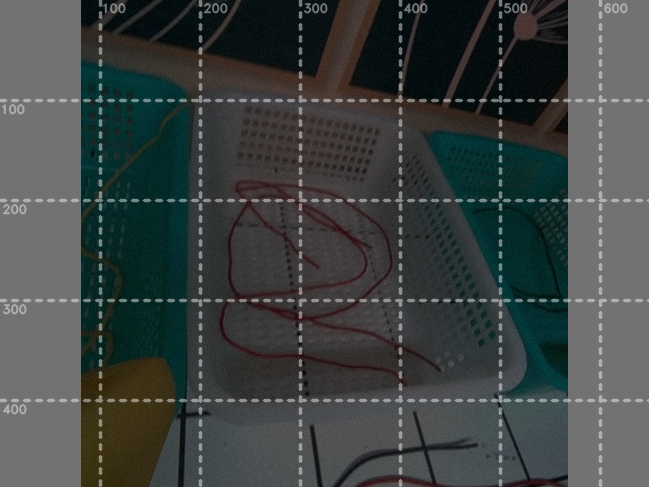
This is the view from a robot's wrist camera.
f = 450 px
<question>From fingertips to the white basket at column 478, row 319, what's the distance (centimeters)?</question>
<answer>33.5</answer>
